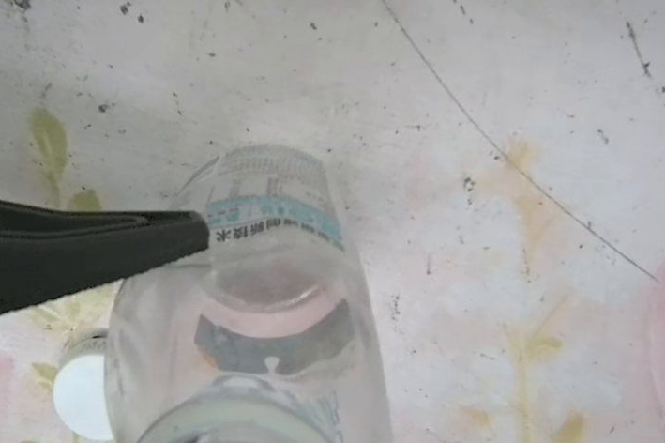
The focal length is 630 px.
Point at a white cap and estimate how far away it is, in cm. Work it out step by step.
Position in the image: (79, 392)
Endpoints: (76, 336), (83, 437)
Span in pixels = sqrt((83 - 76)^2 + (437 - 336)^2) = 101 px
Physical span: about 4.0 cm
Distance from the camera = focal length * physical span / span in pixels = 630 * 4.0 / 101 = 25.0 cm
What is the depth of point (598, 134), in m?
0.238
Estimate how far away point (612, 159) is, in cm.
24.0
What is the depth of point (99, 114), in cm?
24.1
